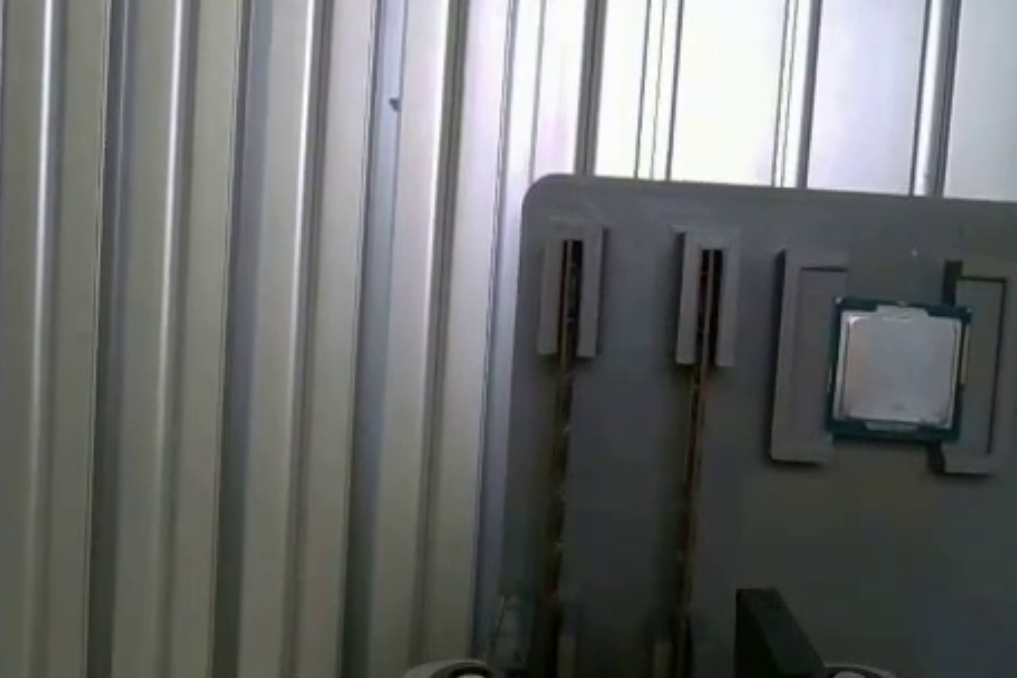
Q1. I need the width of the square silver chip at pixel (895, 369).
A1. 3.6 centimeters

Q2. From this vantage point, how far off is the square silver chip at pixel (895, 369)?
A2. 23.4 centimeters

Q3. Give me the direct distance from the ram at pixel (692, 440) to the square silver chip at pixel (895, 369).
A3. 5.8 centimeters

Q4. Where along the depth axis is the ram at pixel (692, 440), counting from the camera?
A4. 24.8 centimeters

